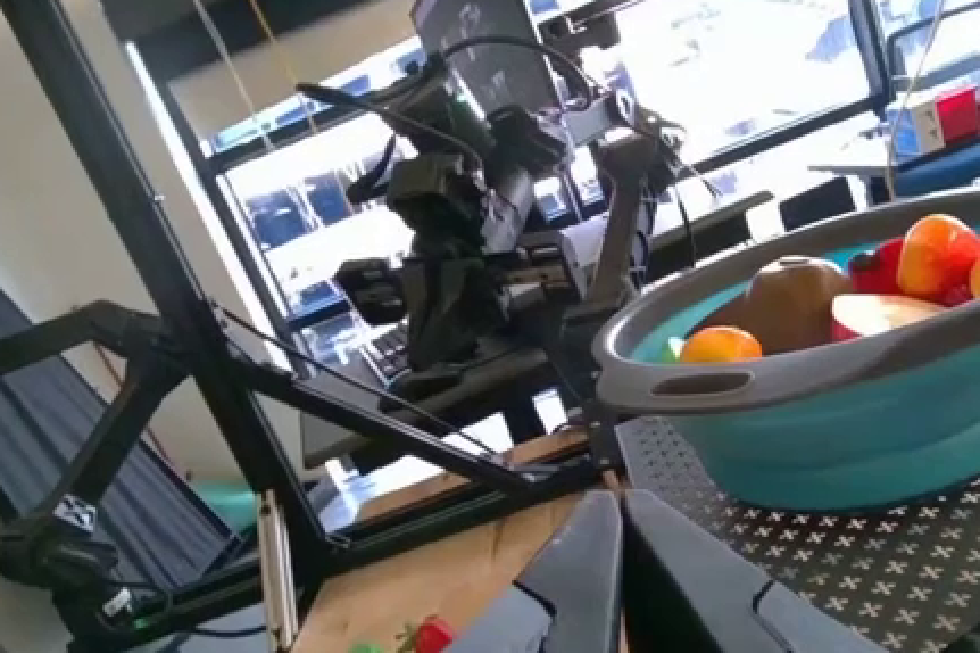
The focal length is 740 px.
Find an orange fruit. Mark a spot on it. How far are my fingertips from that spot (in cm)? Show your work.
Where the fingertips would meet: at (629, 515), depth ≈ 10.9 cm
Orange fruit: at (721, 344), depth ≈ 24.9 cm
Forward = object depth - fingertip depth = 24.9 - 10.9 = 14.0 cm
Right of the fingertips ≈ 4.5 cm
Down from the fingertips ≈ -3.4 cm
Straight-line distance = sqrt(forward^2 + right^2 + down^2) = sqrt(14.0^2 + 4.5^2 + (-3.4)^2) = 15.1 cm
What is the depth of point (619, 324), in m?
0.345
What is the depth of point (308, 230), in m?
3.393
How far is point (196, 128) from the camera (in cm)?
313.3
